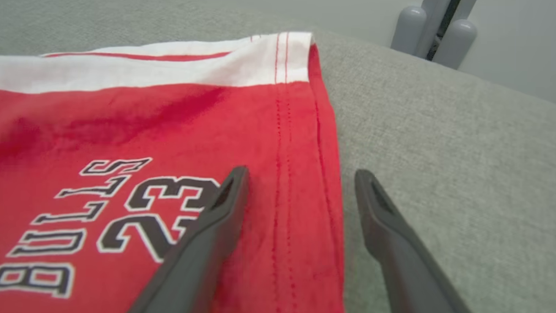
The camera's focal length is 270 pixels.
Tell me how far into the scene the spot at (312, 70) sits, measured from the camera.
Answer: About 17.5cm
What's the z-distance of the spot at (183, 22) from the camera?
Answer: About 22.8cm
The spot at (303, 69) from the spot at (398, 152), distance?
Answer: About 7.9cm
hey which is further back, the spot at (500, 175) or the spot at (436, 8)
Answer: The spot at (436, 8)
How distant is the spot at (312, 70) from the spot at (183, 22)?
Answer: About 12.5cm
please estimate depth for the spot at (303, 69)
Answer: About 17.2cm
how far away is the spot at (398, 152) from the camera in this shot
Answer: About 14.3cm
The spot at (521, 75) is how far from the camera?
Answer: About 35.0cm
